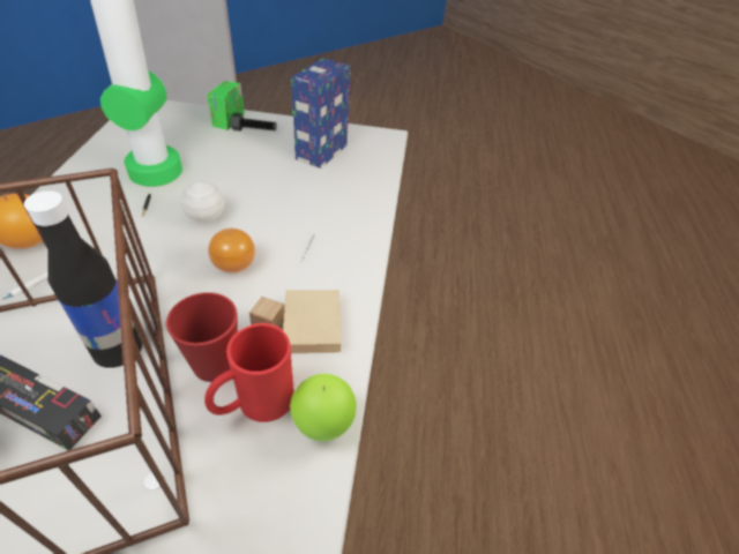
In the comparison between pixel column 9, row 375 and pixel column 178, row 171, the closer to the camera is pixel column 9, row 375.
The vector from pixel column 59, row 423 to the mug at column 256, row 388 has a length of 20.7 centimeters.
Along the camera's viewing axis, the mug at column 256, row 388 is 51.2 centimeters out.
Seen from the camera, the bolt at column 240, row 124 lies at a depth of 99.1 centimeters.
The estimated depth of the box at column 313, row 321 from the camera is 64.6 centimeters.
